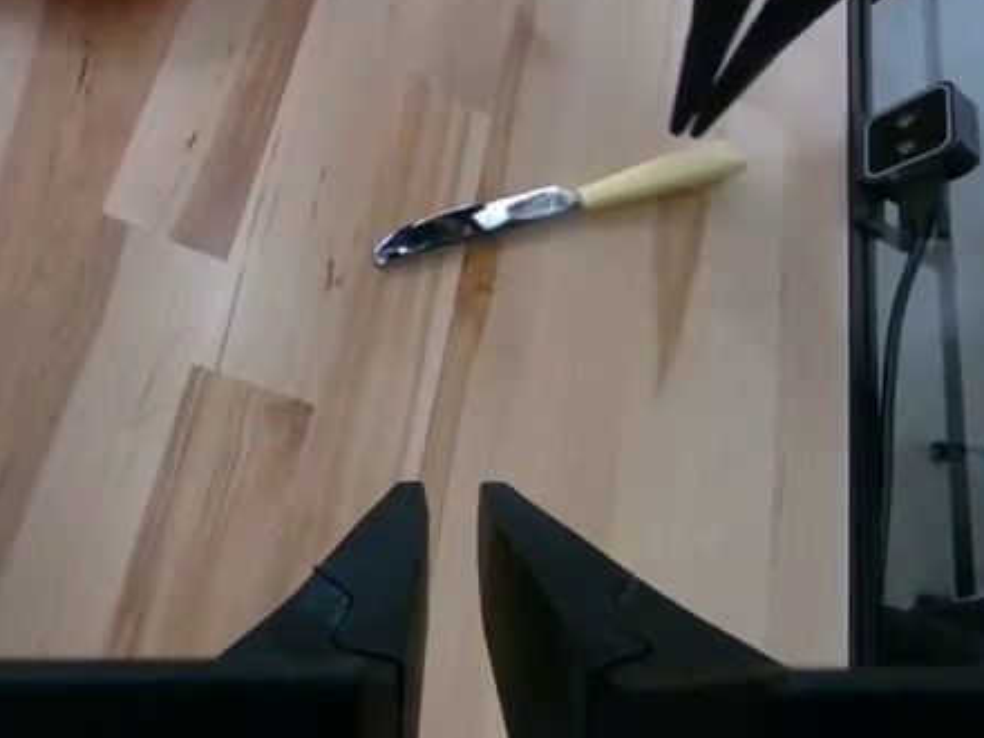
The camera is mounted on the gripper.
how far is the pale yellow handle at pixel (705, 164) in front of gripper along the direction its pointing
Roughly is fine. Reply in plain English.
The forward distance from the fingertips along the tool axis to the pale yellow handle at pixel (705, 164) is 27 cm.
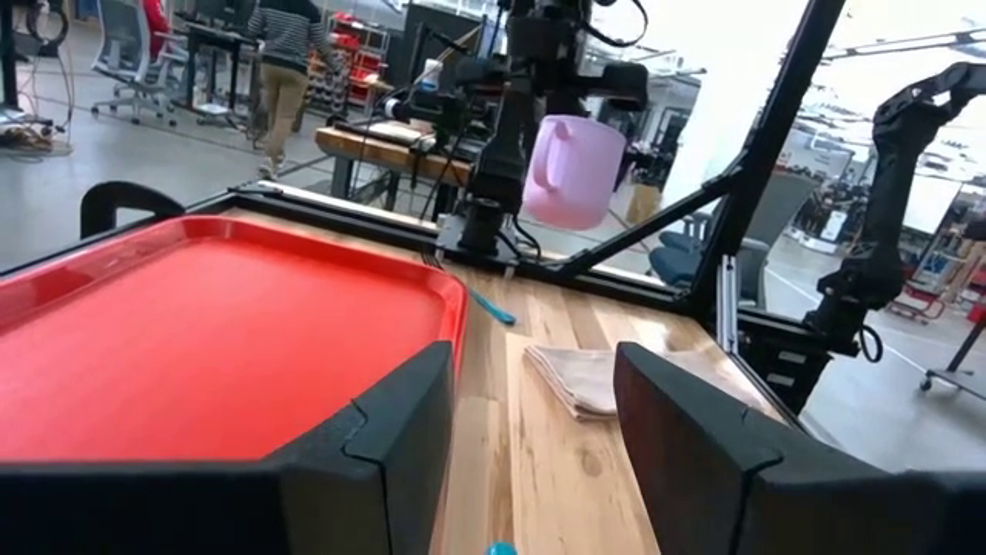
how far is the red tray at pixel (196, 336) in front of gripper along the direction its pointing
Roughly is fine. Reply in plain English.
The forward distance from the fingertips along the tool axis to the red tray at pixel (196, 336) is 27 cm.
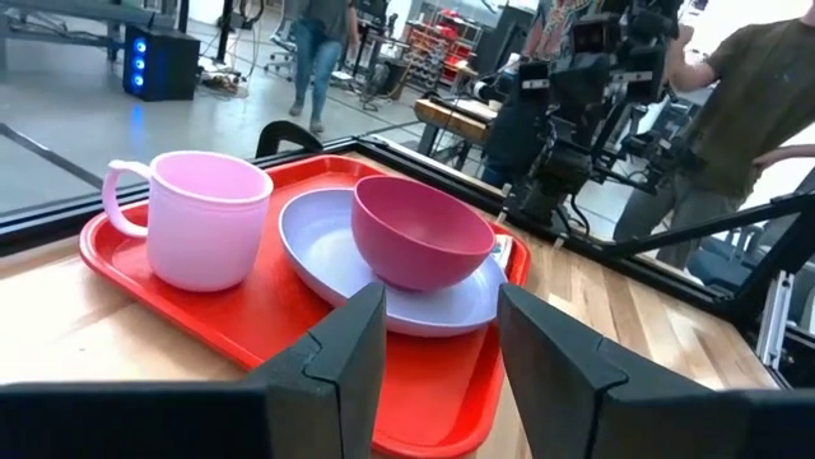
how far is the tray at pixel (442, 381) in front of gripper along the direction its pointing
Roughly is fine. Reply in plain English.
The forward distance from the fingertips along the tool axis to the tray at pixel (442, 381) is 18 cm.
